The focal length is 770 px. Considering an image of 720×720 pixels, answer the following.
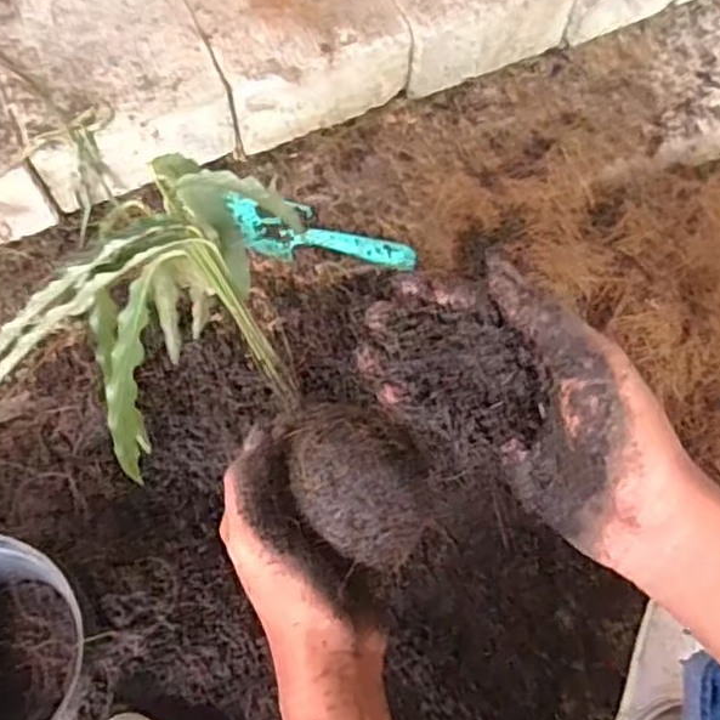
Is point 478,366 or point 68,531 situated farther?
point 68,531

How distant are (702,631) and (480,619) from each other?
0.440 m

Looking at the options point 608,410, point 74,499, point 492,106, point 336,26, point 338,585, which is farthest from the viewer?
point 492,106

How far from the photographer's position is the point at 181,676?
67.1 centimetres

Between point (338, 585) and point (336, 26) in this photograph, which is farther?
point (336, 26)

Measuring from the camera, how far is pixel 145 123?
2.480ft

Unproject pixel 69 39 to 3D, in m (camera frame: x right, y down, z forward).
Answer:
(-0.300, -0.331, 0.788)

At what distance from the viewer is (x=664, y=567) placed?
1.047 ft

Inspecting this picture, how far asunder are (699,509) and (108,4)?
772 mm

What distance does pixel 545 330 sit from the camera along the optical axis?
32.1 centimetres

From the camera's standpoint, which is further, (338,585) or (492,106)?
(492,106)

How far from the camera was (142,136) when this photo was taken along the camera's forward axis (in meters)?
0.763

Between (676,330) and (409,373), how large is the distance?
0.514 meters

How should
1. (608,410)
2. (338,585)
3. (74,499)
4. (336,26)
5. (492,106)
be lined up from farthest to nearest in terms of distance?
(492,106) > (336,26) > (74,499) > (338,585) > (608,410)

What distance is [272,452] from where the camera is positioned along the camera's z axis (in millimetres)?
376

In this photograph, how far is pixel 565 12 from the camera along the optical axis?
0.864 m

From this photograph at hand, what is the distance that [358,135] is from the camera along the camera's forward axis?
861 millimetres

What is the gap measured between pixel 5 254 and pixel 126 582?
1.164 feet

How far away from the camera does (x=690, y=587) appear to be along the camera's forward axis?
0.319 m

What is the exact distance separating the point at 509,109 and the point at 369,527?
25.78 inches

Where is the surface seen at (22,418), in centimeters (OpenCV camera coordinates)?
(-32.9, 5.7, 74.3)

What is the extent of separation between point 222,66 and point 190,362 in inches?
11.83

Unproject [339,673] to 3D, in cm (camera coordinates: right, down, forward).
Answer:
(-0.9, 14.3, 34.9)
